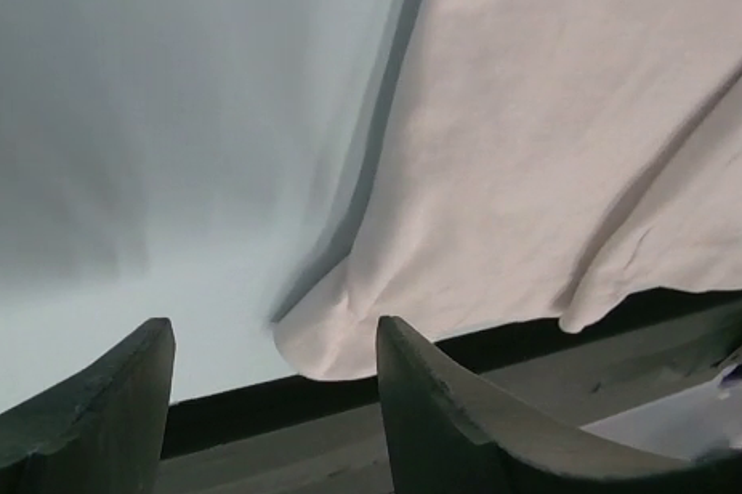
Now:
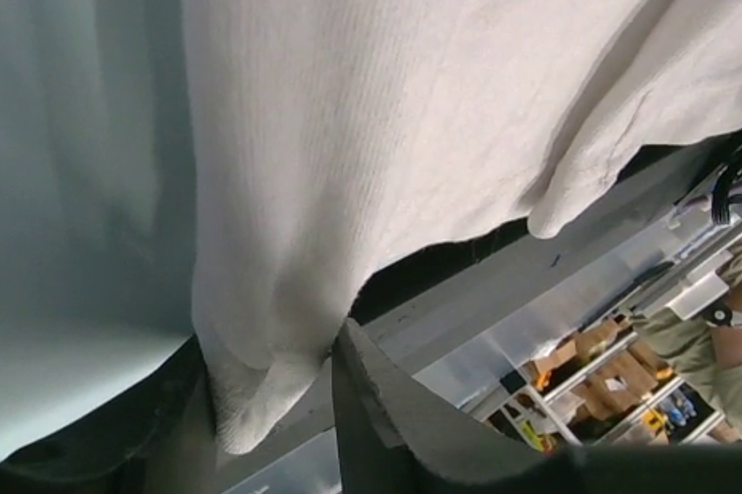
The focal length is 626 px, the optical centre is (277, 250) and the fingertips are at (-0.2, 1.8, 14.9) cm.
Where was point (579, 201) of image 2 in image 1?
[595, 307]
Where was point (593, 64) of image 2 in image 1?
[603, 213]
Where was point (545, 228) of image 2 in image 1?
[570, 324]
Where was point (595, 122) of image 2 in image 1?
[606, 250]
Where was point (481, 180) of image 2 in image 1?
[525, 277]
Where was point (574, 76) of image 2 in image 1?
[590, 217]
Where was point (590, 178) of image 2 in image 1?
[603, 292]
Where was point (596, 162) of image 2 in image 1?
[608, 281]
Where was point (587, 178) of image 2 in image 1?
[600, 291]
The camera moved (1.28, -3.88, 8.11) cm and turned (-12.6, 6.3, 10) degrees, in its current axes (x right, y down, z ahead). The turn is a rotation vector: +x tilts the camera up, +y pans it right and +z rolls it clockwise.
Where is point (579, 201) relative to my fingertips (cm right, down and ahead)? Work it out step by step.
In image 1: (595, 307)
Lens distortion: small
With the camera's turn undone = (595, 307) rotated by (12.6, -6.3, -10) degrees = (509, 121)
Shift in y = 121 − 201 = -80 px
Pixels from centre = 121 − 250 = -129 px
Depth = (focal length × move down − pixels from centre × move ahead) / shift = (626 × (-3.88) − (-129) × 8.11) / (-80) = (-2428.88 − (-1046.19)) / (-80) = -1382.69 / (-80) = 17.3 cm
Right of the camera = (x − centre x) × depth / focal length = (579 − 277) × 17.3 / 626 = 8.3 cm
Down from the camera = (y − centre y) × depth / focal length = (201 − 250) × 17.3 / 626 = -1.4 cm
From the fingertips = (right, down, depth) − fingertips = (8.3, -1.4, 17.3) − (-0.2, 1.8, 14.9) = (8.5, -3.2, 2.4) cm
Between the fingers? no
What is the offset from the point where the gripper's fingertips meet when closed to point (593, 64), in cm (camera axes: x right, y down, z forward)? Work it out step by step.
In image 1: (603, 213)
Lens distortion: small
With the camera's turn undone = (603, 213) rotated by (12.6, -6.3, -10) degrees = (510, 26)
Shift in x = 510 − 593 = -83 px
Pixels from centre = 510 − 277 = 233 px
Depth = (focal length × move right − pixels from centre × move ahead) / shift = (626 × 1.28 − 233 × 8.11) / (-83) = (801.28 − 1889.63) / (-83) = -1088.35 / (-83) = 13.1 cm
Right of the camera = (x − centre x) × depth / focal length = (593 − 277) × 13.1 / 626 = 6.6 cm
Down from the camera = (y − centre y) × depth / focal length = (64 − 250) × 13.1 / 626 = -3.9 cm
From the fingertips = (right, down, depth) − fingertips = (6.6, -3.9, 13.1) − (-0.2, 1.8, 14.9) = (6.8, -5.7, -1.8) cm
Between the fingers? no
